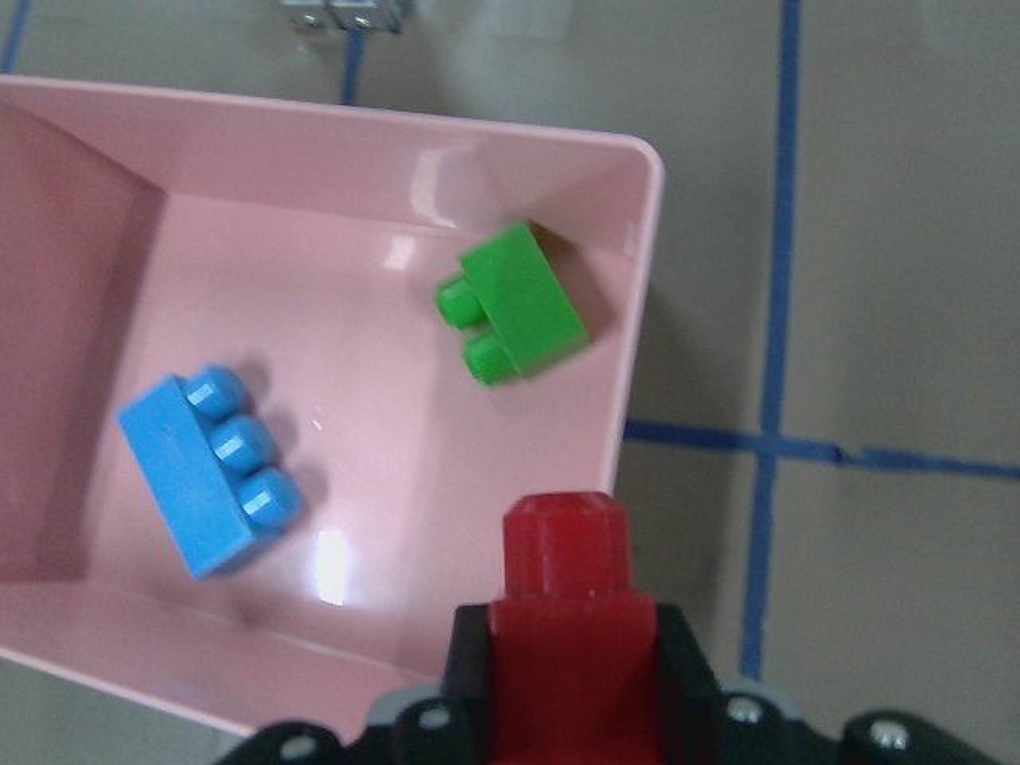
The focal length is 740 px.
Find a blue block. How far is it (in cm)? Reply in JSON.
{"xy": [203, 453], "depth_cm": 36.1}
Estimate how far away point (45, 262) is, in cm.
39.0
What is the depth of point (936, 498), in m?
0.33
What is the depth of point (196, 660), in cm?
31.9
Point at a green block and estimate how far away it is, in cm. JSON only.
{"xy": [507, 287], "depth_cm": 34.8}
